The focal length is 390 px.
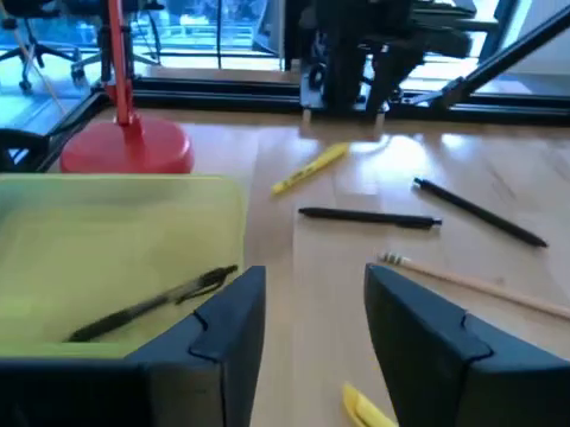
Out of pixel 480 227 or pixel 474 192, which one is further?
pixel 474 192

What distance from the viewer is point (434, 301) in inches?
3.18

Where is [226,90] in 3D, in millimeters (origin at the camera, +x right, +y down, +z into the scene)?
(-93, -193, 605)

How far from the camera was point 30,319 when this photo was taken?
0.936 ft

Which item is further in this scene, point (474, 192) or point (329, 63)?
point (329, 63)

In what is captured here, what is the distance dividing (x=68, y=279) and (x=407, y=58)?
0.368 m

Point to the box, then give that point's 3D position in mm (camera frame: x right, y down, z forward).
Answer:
(70, 254), at (-191, 37, 336)

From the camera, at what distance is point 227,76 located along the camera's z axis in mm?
657

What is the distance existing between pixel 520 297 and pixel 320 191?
0.710ft

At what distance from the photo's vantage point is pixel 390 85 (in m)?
0.400

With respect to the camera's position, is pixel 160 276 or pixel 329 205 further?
pixel 329 205

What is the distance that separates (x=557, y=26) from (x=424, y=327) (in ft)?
1.943

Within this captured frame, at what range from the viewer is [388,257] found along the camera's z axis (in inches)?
14.10

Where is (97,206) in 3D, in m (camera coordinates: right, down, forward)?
(-0.176, -0.006, 0.357)

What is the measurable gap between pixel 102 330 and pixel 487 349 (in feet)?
0.927

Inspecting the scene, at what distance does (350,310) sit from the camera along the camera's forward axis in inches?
12.42

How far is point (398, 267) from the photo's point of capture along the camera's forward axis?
1.157 ft

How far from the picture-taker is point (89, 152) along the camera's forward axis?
0.429 meters
